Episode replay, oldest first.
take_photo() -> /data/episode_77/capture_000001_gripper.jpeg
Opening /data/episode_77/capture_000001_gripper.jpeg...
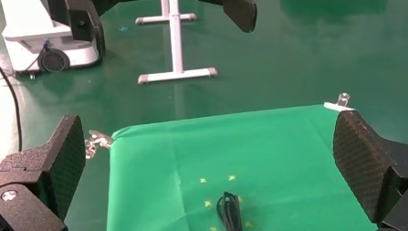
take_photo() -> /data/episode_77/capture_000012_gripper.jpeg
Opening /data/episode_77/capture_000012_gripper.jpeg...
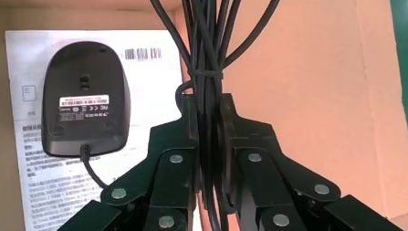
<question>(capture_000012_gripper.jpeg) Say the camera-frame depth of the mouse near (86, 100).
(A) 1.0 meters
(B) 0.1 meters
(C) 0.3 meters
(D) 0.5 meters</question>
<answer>(C)</answer>
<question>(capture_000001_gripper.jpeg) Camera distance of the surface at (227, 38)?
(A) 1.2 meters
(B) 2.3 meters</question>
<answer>(B)</answer>
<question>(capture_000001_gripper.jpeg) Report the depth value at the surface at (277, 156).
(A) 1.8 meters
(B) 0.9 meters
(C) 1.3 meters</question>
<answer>(B)</answer>
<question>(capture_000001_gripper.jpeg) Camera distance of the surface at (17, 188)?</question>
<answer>0.1 meters</answer>
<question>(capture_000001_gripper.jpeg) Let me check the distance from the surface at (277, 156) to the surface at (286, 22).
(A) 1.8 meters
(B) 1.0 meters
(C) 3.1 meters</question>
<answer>(A)</answer>
